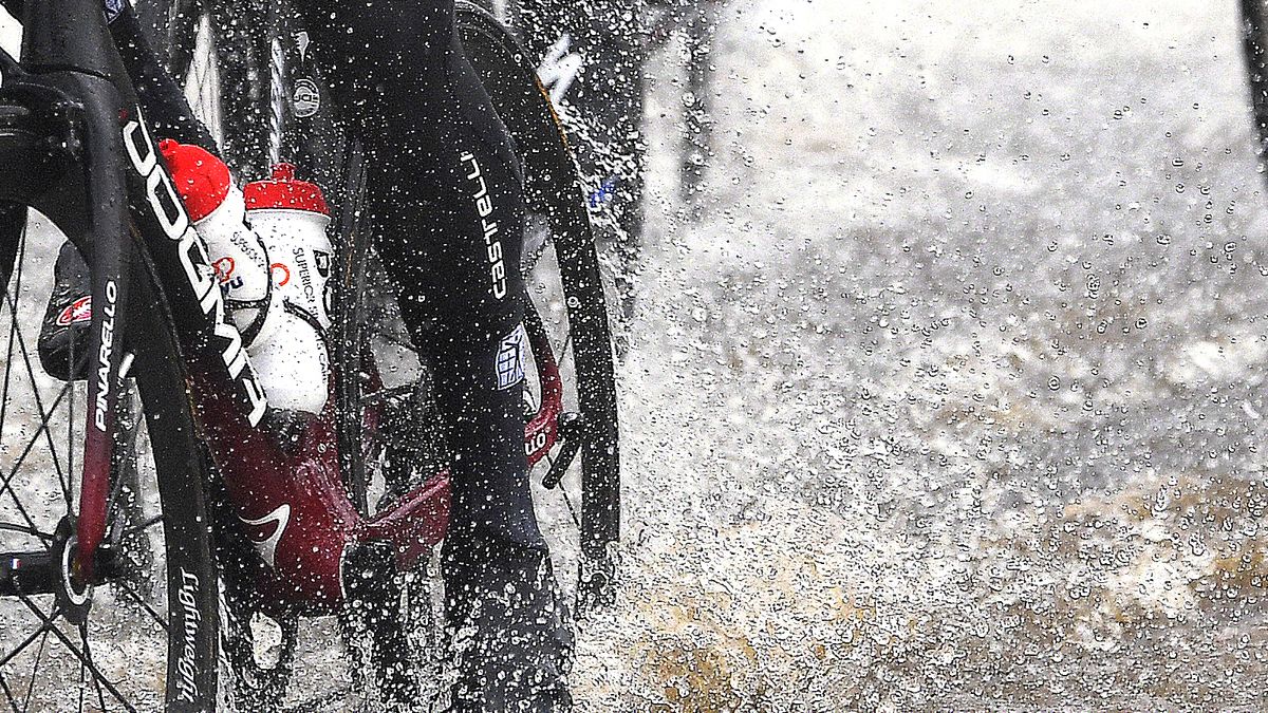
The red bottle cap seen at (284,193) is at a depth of 1.9 m.
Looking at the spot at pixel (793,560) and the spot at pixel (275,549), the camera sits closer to the spot at pixel (275,549).
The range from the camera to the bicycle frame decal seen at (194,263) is 1.7 m.
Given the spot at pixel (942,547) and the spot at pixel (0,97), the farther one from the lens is the spot at pixel (942,547).
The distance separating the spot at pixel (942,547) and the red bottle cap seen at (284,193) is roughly 0.9 m.
